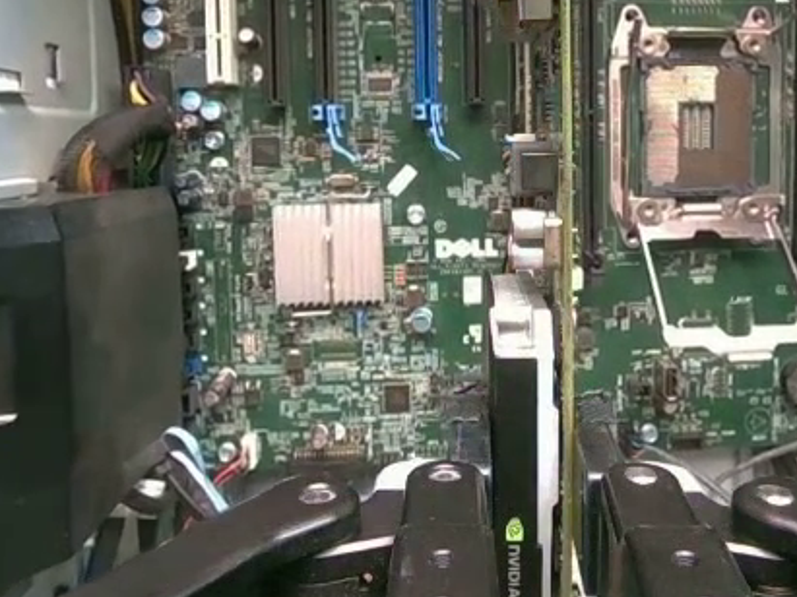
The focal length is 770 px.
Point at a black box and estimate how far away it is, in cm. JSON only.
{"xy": [22, 373], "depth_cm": 19.2}
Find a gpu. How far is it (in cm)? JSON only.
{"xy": [528, 394], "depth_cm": 12.7}
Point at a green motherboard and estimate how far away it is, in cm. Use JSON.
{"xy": [350, 82], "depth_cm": 31.7}
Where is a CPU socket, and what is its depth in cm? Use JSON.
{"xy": [702, 132], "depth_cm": 32.9}
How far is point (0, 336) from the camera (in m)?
0.188
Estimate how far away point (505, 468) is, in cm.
12.6
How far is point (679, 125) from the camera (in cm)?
32.8
